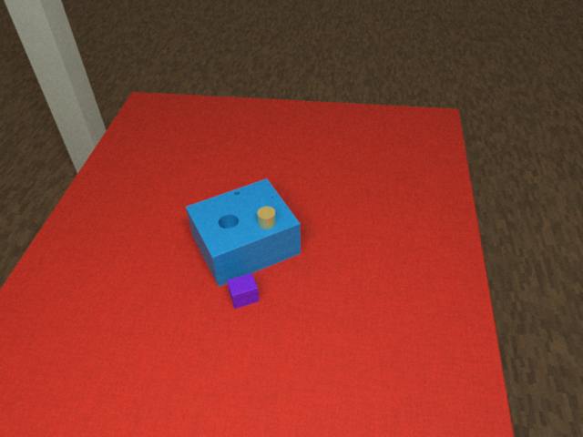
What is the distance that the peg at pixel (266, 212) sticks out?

2.4 cm

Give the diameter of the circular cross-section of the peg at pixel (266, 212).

3.0 cm

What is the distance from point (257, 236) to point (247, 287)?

8.5 cm

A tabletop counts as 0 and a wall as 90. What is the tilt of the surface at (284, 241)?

90 deg

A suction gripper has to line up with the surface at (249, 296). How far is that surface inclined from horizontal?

89 deg

